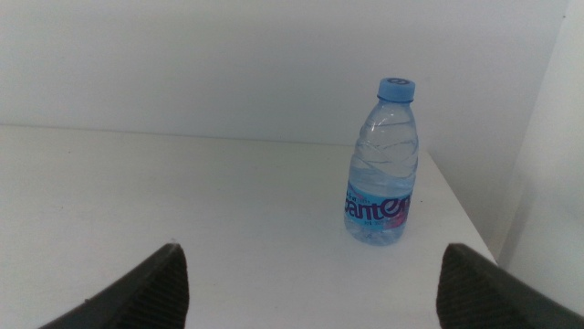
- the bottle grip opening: 6 cm
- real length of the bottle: 16 cm
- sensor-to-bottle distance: 37 cm
